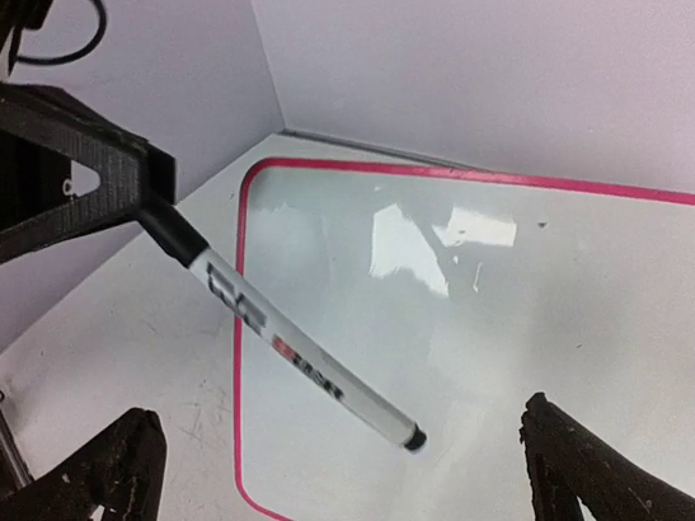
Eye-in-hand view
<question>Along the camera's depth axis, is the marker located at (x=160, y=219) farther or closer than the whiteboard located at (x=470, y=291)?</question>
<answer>closer</answer>
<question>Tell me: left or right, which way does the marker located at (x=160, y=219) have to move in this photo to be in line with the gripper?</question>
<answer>right</answer>
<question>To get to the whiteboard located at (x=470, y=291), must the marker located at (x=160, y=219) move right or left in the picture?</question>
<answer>right</answer>
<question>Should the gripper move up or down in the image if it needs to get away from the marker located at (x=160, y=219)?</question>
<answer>down</answer>
